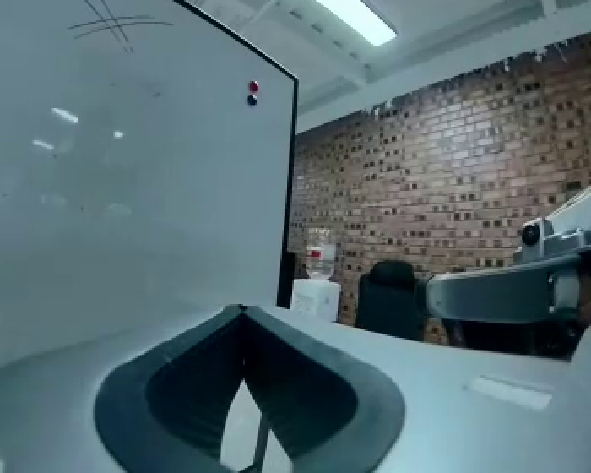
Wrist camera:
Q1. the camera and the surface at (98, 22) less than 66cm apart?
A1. Yes.

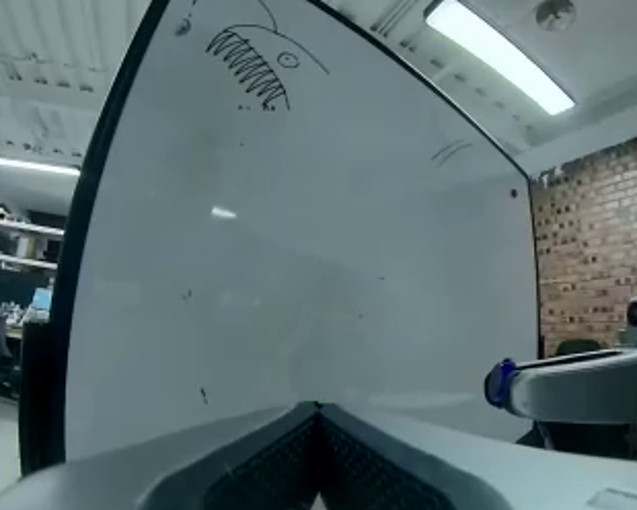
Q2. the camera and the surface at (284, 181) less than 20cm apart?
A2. No.

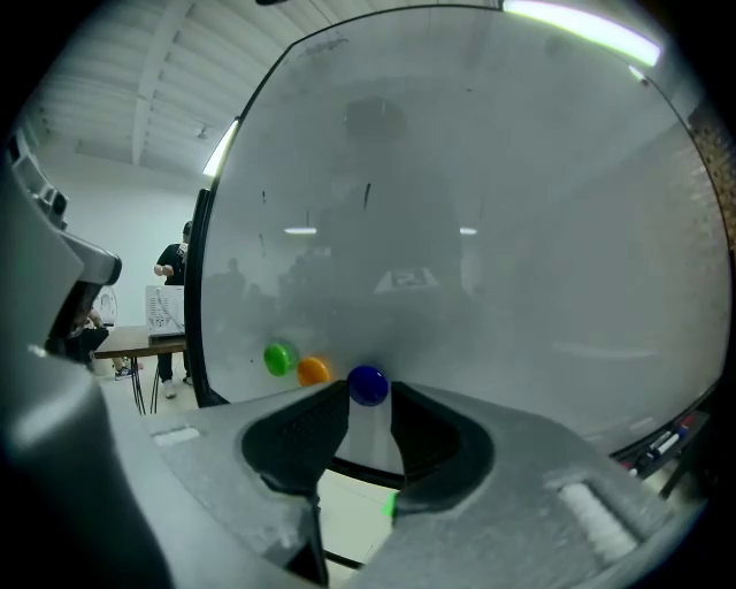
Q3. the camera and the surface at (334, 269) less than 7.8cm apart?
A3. No.

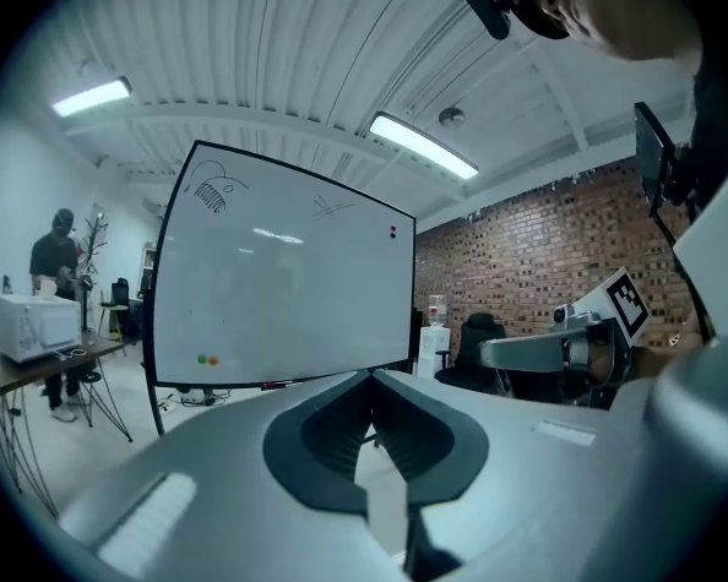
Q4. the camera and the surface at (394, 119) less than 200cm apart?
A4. Yes.

